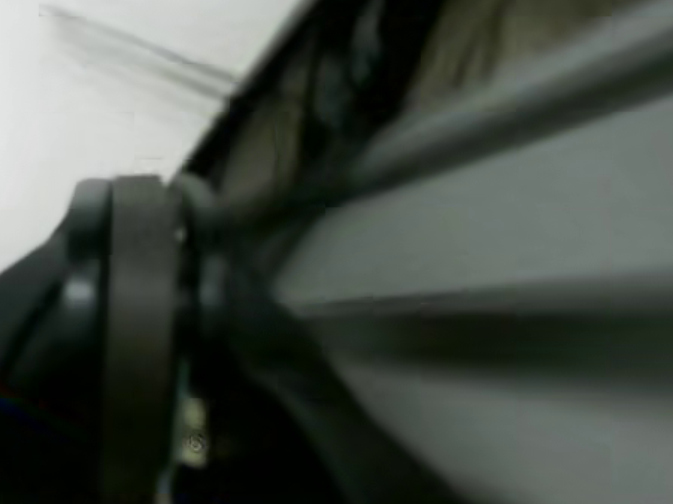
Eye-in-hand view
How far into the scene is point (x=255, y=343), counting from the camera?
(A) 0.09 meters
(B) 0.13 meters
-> A
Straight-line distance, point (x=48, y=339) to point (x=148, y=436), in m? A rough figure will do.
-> 0.02 meters
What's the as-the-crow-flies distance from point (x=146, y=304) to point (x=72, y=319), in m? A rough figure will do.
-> 0.01 meters
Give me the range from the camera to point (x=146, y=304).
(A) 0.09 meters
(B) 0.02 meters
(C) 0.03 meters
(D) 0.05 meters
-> A
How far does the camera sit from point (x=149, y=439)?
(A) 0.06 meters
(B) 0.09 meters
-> B
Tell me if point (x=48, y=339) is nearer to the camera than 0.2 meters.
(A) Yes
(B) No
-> A
